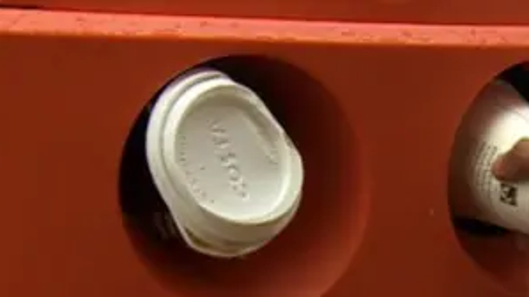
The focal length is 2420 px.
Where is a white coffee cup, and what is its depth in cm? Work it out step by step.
Location: (222, 165)
Edges: (183, 75), (257, 248)
Size in pixels = √((257 − 183)² + (248 − 75)²) = 188 px
Real size ≈ 9.4 cm
Depth = focal length × real size / size in pixels = 2420 × 9.4 / 188 = 121.0 cm
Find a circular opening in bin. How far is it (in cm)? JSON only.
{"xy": [294, 244], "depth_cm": 129.8}
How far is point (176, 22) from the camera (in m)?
1.214
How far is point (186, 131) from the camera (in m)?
1.198
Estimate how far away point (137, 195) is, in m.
1.274
